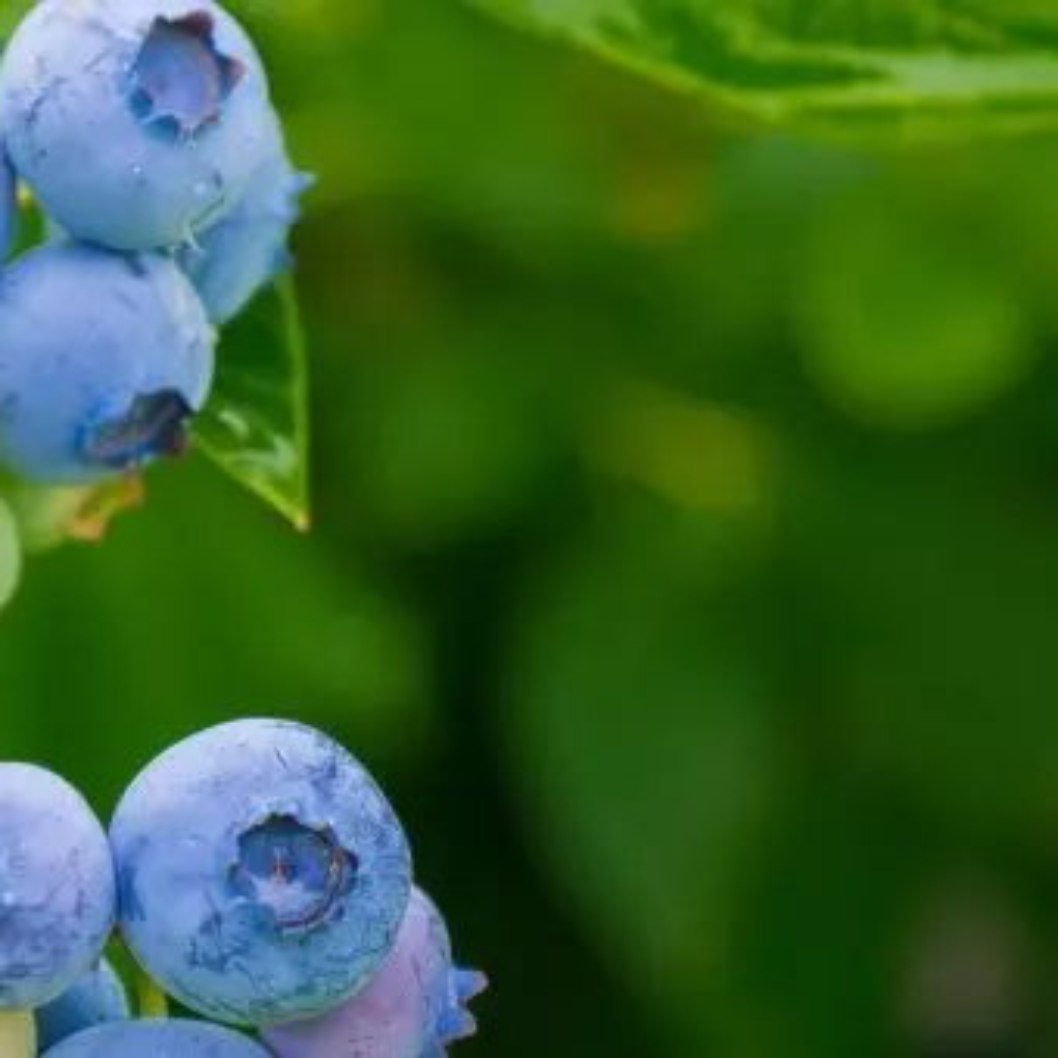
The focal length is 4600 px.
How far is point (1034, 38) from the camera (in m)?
0.322
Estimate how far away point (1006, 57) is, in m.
0.321
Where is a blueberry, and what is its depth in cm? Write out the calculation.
Pixel: (259, 872)
Endpoints: (197, 735), (322, 1009)
Apparent size = sqrt((322 - 197)**2 + (1009 - 735)**2) = 301 px
Physical size ~ 1.6 cm
Depth = focal length * physical size / apparent size = 4600 * 1.6 / 301 = 24.5 cm
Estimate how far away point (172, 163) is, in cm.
27.0
